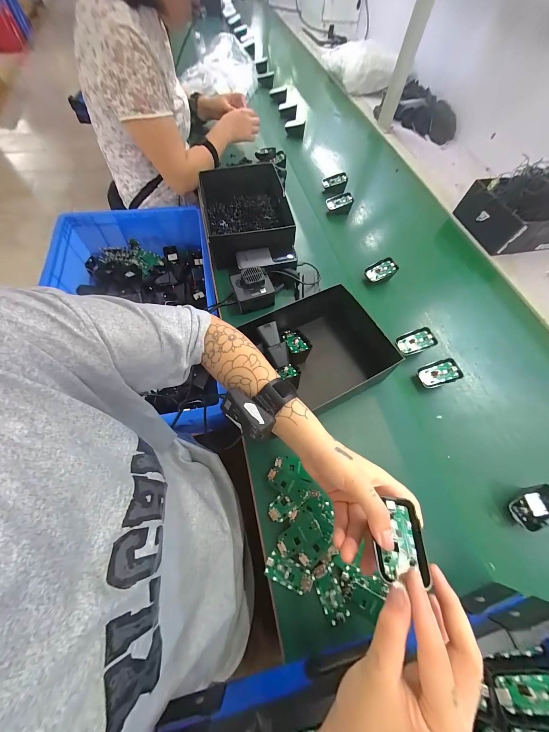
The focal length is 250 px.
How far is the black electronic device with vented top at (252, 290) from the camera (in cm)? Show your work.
Endpoints: (246, 268), (260, 309)
Real span: about 9.1 cm
Apparent span = sqrt((260 - 246)^2 + (309 - 268)^2) = 43 px
Distance = focal length * real span / apparent span = 250 * 9.1 / 43 = 52.9 cm
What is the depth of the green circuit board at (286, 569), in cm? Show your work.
Endpoints: (266, 561), (312, 586)
Real span: about 7.2 cm
Apparent span = sqrt((312 - 266)^2 + (586 - 561)^2) = 52 px
Distance = focal length * real span / apparent span = 250 * 7.2 / 52 = 34.6 cm
